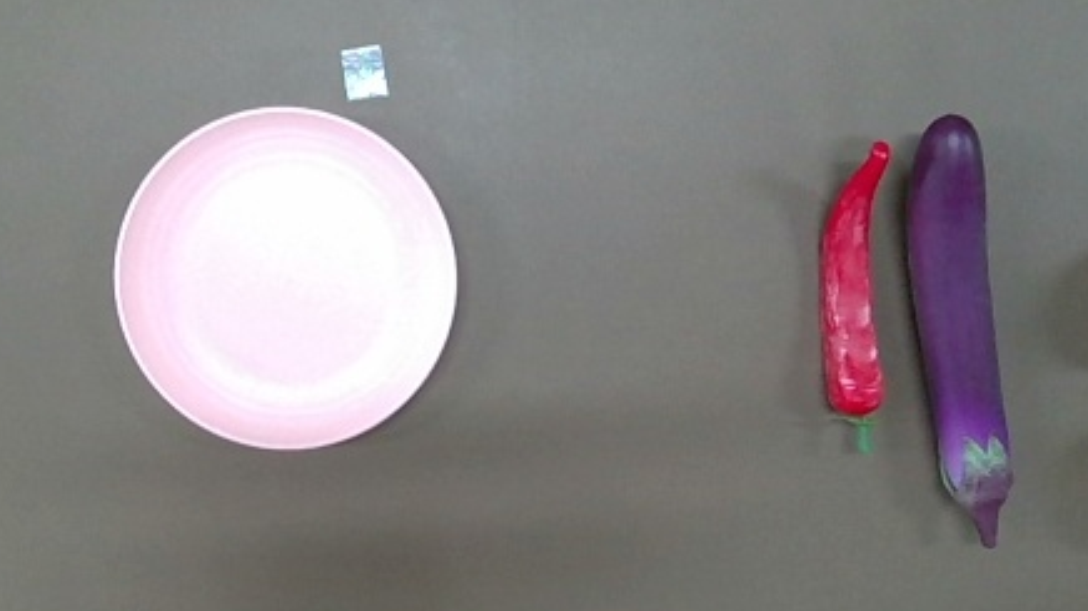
> Would pulling the red chili pepper at (844, 243) to the left bring it closer to the centre of the photo?
yes
> To get the purple eggplant out of the picture by the longest sideways route, do I slide it right or left?
left
